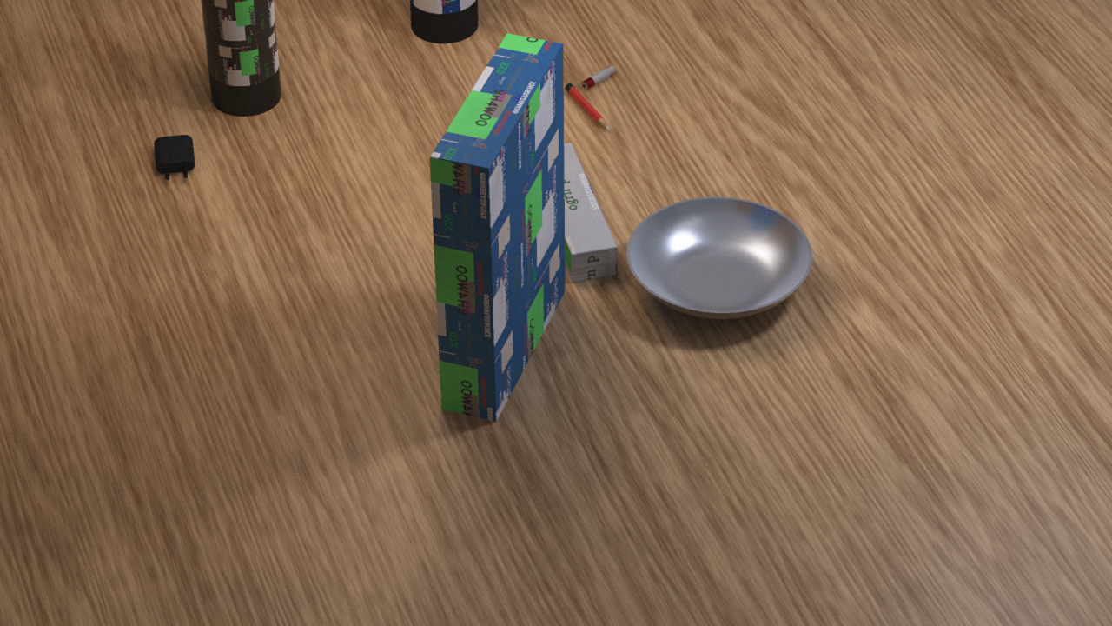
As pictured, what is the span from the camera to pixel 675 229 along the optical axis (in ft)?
9.10

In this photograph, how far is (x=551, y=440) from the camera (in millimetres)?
2565

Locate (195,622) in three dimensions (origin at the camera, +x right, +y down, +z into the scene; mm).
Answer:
(-313, 269, 2390)

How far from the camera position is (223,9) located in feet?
9.44

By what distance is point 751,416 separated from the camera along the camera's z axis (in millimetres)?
2589

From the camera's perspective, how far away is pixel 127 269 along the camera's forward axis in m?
2.76

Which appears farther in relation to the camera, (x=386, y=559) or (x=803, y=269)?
(x=803, y=269)

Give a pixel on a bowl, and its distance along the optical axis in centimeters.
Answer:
(719, 256), 276.5 centimeters

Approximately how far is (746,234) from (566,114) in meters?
0.29

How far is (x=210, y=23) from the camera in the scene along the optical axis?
9.507ft

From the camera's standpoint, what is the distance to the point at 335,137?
293.2 cm

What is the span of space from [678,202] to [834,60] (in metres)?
0.36

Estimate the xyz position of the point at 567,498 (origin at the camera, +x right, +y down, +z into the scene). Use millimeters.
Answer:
(11, 169, 2505)

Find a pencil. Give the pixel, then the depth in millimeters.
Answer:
[585, 105], 2959 millimeters

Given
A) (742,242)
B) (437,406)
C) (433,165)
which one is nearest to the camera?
(433,165)

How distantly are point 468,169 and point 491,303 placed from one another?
150mm

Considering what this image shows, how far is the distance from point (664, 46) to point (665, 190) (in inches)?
10.37

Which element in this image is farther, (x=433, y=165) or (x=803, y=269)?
(x=803, y=269)

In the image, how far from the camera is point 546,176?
257.9 centimetres
